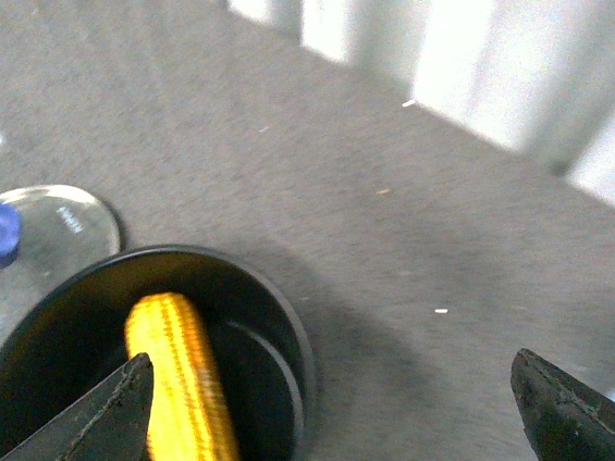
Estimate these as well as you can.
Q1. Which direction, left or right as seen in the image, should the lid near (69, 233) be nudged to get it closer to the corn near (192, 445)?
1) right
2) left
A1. 1)

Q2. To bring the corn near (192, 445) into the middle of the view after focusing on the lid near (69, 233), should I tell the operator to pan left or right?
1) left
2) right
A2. 2)

